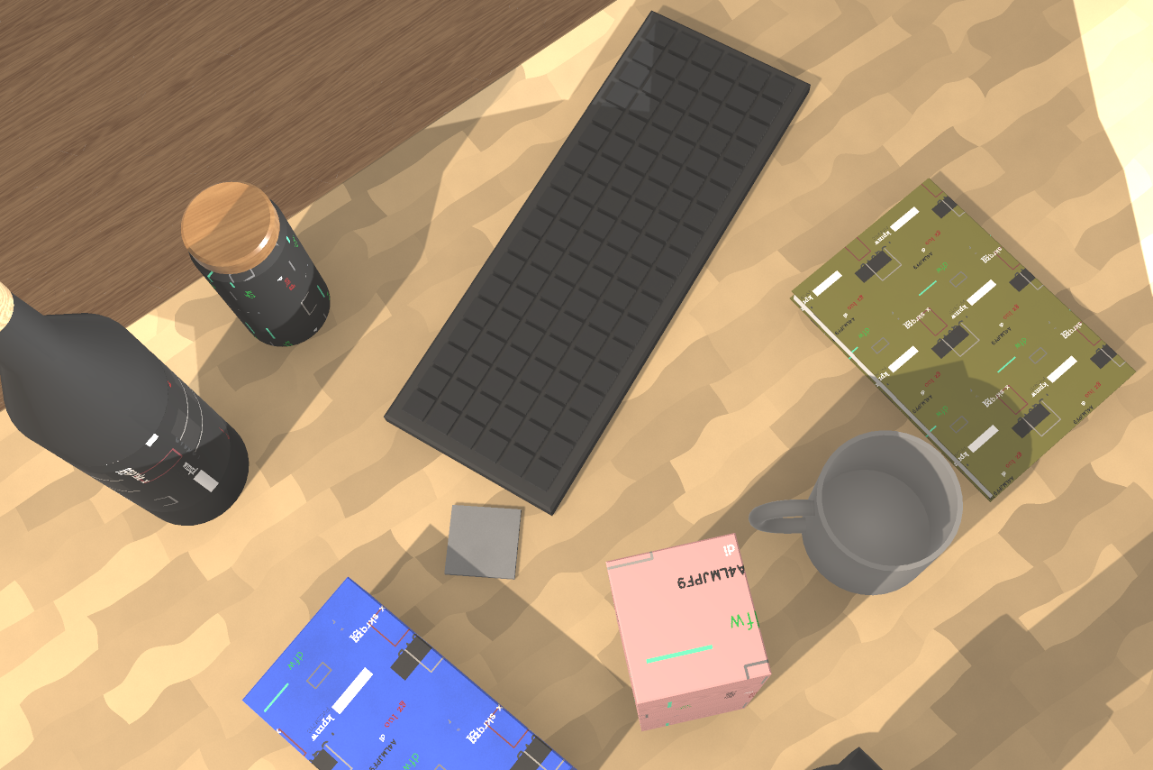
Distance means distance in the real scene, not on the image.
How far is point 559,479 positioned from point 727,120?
28.2cm

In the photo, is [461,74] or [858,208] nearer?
[858,208]

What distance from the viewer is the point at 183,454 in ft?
2.456

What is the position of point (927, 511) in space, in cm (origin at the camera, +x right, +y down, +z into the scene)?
(22.2, 8.0, 81.1)

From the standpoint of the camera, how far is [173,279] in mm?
1680

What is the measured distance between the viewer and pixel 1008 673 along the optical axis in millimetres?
783

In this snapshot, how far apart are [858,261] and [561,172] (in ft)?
0.698

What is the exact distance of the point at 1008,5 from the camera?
93.4 centimetres

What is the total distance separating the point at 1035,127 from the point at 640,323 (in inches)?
12.47

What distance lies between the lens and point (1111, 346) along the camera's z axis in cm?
84.6

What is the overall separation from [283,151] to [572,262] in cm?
97.6

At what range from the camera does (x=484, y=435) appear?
837 millimetres

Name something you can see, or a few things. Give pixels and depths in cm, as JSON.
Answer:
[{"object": "mug", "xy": [874, 512], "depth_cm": 81.6}, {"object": "box", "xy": [688, 631], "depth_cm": 60.8}]

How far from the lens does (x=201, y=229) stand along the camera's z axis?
760 mm

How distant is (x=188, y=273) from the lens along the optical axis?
1.681 m

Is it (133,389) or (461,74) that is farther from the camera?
(461,74)

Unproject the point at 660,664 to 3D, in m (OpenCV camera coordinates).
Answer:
(0.040, 0.132, 0.604)

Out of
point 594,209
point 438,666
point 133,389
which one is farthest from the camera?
point 594,209
